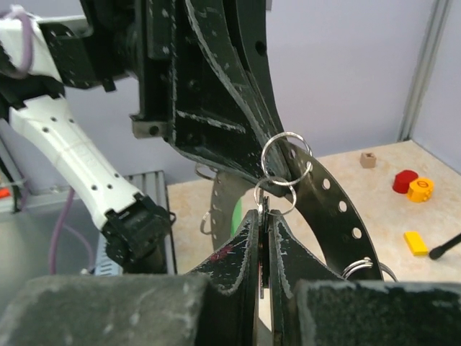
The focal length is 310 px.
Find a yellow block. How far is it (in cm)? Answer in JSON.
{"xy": [417, 246], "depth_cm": 57.4}
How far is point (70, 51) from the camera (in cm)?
24.8
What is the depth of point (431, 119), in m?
0.876
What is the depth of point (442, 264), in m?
0.555
